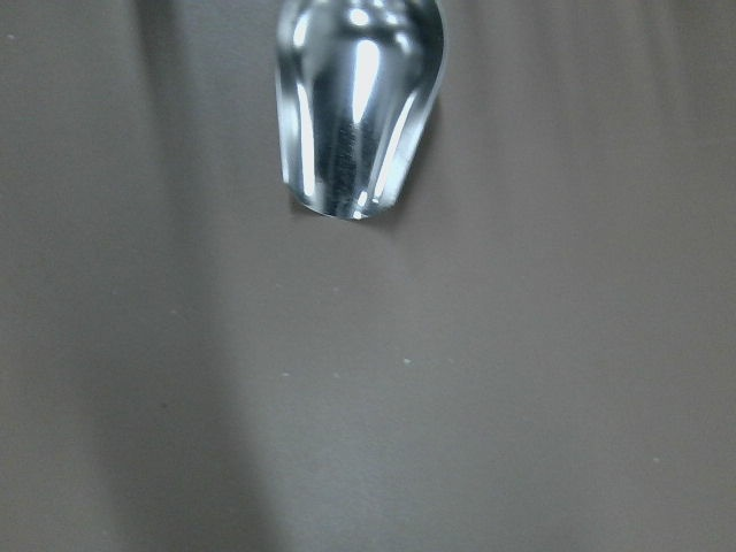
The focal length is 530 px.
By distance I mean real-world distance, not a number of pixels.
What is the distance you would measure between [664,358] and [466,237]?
160 mm

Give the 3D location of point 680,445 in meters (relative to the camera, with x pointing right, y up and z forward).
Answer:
(0.213, -0.118, 0.363)

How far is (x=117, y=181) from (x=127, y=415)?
0.145 meters

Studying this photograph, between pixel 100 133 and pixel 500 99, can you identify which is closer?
pixel 100 133

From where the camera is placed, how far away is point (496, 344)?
1.149 feet

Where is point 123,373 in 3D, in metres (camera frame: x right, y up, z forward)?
(-0.151, -0.061, 0.327)

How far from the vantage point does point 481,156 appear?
34.8 centimetres

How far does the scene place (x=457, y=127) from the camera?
346 mm

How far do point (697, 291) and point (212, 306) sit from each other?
32.4 cm

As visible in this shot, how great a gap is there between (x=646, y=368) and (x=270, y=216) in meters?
0.271

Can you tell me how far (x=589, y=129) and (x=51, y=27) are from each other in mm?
346

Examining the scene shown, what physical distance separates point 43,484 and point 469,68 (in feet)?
1.226

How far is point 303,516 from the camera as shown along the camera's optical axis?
0.339 meters

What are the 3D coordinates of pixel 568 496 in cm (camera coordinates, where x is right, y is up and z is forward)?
(13.3, -14.9, 35.6)

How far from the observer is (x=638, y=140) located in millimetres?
358

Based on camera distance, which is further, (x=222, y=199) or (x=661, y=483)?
(x=661, y=483)

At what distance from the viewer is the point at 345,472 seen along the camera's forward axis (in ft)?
1.119

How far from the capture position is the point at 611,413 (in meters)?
0.358

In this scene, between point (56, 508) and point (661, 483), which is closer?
point (56, 508)

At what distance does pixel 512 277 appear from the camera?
1.151 ft

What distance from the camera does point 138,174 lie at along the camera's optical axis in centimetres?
32.7
